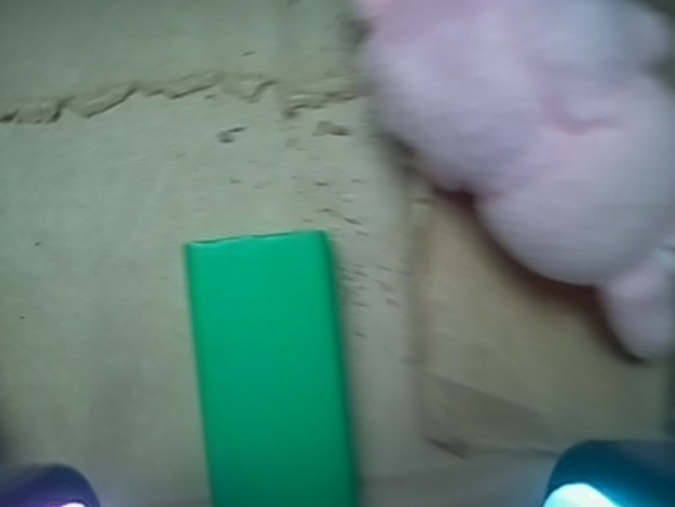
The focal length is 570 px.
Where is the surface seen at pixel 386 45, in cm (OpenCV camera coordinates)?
(0.9, -3.9, 10.9)

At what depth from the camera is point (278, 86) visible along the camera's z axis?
0.14m

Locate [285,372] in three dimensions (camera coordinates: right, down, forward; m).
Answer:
(-0.011, 0.025, 0.117)

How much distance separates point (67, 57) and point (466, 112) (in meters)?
0.10

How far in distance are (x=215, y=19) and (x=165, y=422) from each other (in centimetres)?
9.5

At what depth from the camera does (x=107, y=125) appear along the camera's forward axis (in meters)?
0.13

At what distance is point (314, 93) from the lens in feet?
0.44

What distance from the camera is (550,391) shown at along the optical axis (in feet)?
0.42

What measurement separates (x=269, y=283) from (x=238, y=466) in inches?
1.54

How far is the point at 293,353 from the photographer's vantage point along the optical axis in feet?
0.39

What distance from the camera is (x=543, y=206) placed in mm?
103

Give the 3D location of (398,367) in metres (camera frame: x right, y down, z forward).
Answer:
(0.014, 0.026, 0.127)

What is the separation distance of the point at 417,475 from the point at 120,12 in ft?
0.42

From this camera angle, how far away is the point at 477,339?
0.423ft

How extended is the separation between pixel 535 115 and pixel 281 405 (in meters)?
0.07

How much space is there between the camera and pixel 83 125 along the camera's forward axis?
132 mm

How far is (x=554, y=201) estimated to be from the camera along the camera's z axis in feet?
0.34

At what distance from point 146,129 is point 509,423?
0.354 feet
